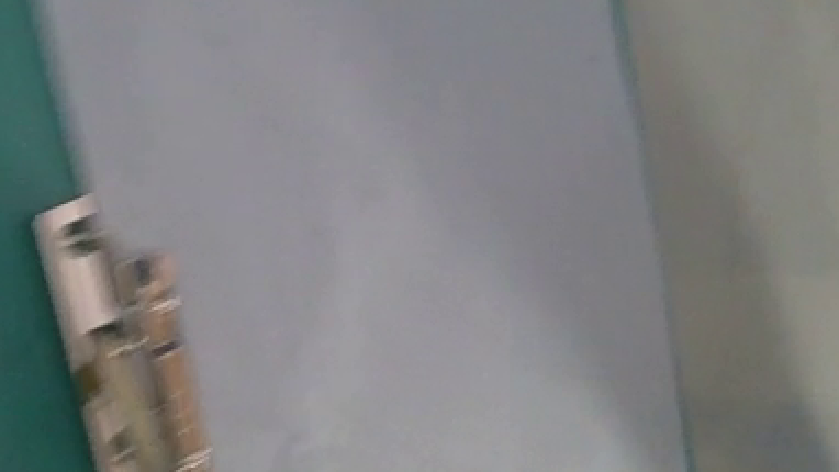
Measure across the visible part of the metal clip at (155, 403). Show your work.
Physical size ~ 2.7 cm
Edge pixels: (85, 421), (196, 393)
Size in pixels = sqrt((196 - 85)**2 + (421 - 393)**2) = 114 px
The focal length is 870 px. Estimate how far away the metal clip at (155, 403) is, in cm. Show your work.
Distance from the camera = focal length * physical size / size in pixels = 870 * 2.7 / 114 = 20.6 cm
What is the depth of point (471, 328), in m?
0.263
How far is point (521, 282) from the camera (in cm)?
27.7
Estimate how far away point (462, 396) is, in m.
0.260
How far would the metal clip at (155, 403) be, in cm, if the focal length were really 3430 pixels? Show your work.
Distance from the camera = focal length * physical size / size in pixels = 3430 * 2.7 / 114 = 81.2 cm
